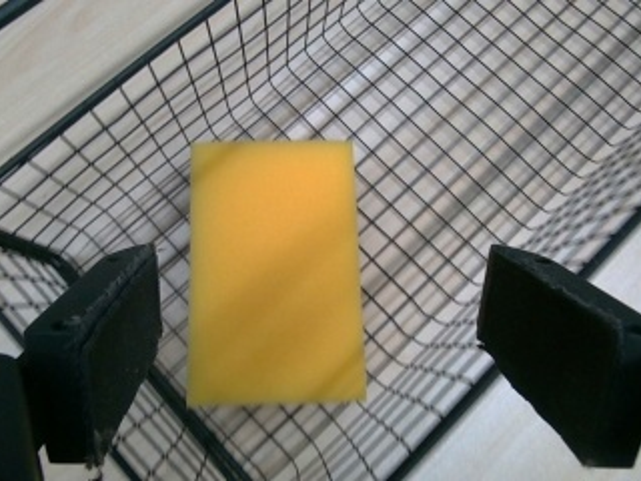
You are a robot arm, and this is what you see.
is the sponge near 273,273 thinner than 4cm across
no
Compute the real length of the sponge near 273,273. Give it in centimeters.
11cm
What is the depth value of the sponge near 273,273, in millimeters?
173mm
